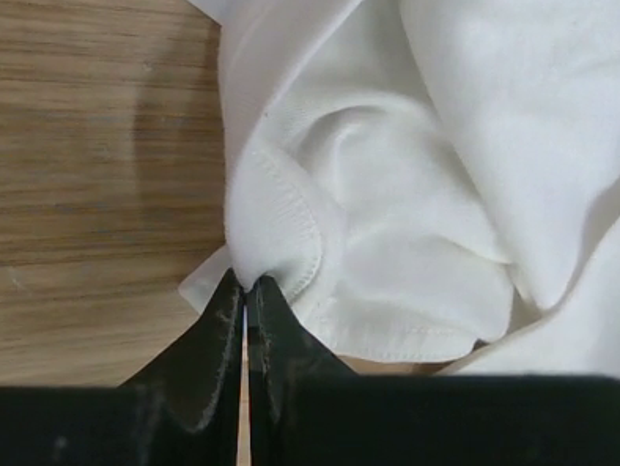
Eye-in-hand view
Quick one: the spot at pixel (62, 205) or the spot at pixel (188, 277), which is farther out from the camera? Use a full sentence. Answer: Between the spot at pixel (188, 277) and the spot at pixel (62, 205), the more distant from the lens is the spot at pixel (188, 277).
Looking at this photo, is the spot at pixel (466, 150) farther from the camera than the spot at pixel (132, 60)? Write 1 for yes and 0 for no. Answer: 1
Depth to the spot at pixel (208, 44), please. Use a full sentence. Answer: From the lens, the spot at pixel (208, 44) is about 5.3 in away.
